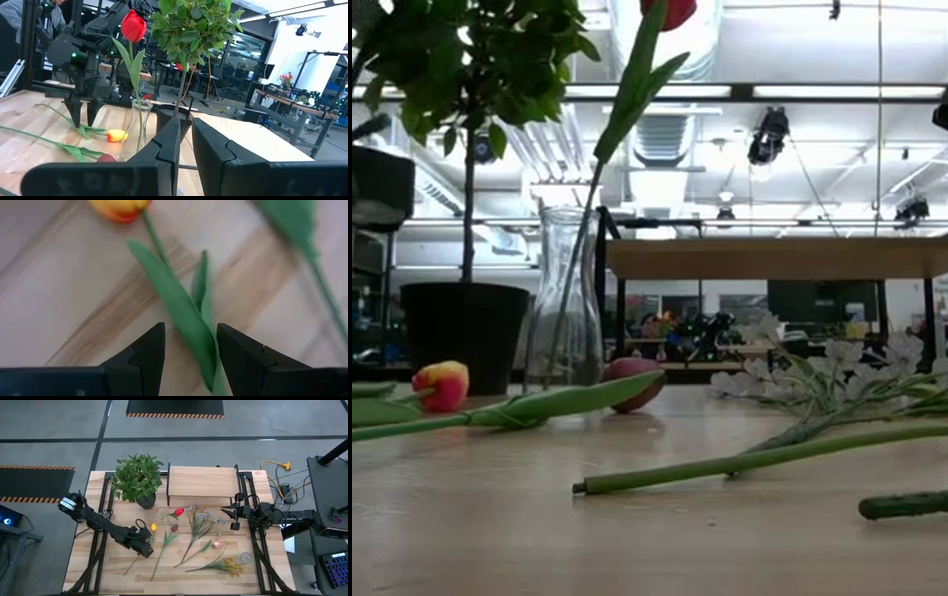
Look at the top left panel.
Q: How much is the width of the red tulip at (133,25)? Roughly is fine.
A: To grasp the red tulip at (133,25), the gripper must open about 41 millimeters.
Q: Camera-to-red tulip at (133,25) range? Roughly is fine.
A: The depth of the red tulip at (133,25) is 282 millimeters.
